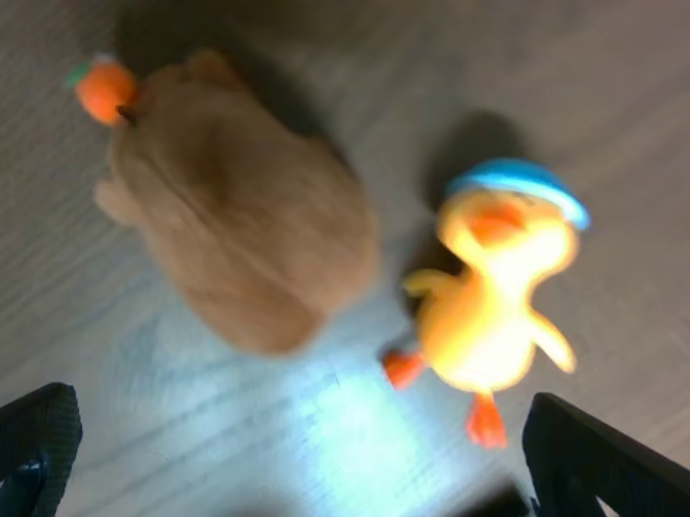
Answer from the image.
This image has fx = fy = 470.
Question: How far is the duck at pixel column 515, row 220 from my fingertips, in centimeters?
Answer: 13.4 cm

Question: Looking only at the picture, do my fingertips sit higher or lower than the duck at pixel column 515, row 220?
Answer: lower

